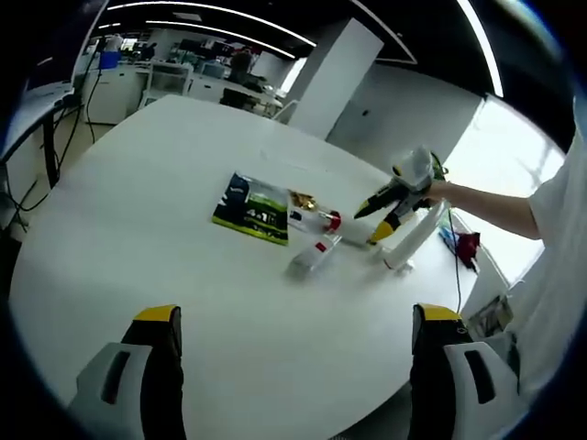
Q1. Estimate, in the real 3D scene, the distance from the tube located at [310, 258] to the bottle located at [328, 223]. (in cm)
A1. About 12.2 centimeters

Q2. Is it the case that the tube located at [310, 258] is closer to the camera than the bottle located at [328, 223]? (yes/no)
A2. Yes

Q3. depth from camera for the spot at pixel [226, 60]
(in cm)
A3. About 309.6 centimeters

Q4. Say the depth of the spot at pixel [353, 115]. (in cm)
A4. About 321.9 centimeters

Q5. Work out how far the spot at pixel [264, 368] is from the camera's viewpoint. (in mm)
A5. About 141 millimeters

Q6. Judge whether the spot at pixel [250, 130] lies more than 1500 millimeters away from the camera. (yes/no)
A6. No

